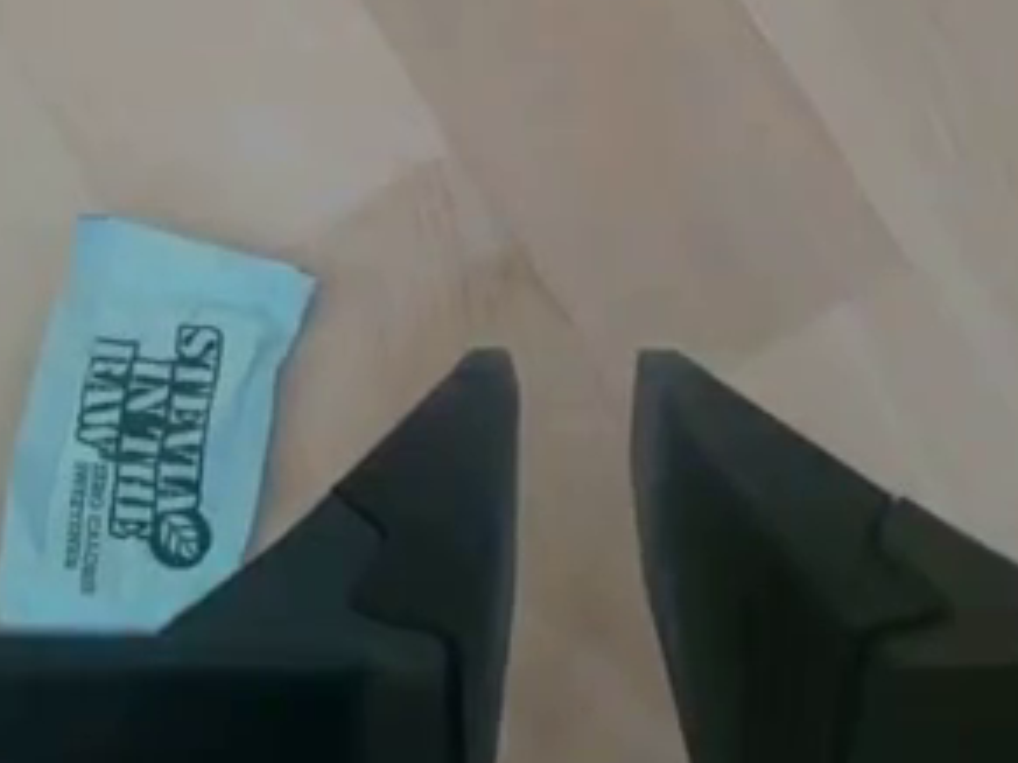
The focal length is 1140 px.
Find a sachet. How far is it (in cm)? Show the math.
Position in the image: (148, 425)
Edges: (21, 410), (265, 473)
Apparent size = √((265 - 21)² + (473 - 410)²) = 252 px
True size ≈ 3.5 cm
Depth = focal length × true size / apparent size = 1140 × 3.5 / 252 = 15.8 cm
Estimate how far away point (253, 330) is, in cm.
16.1
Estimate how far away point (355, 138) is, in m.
0.165
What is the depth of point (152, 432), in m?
0.159
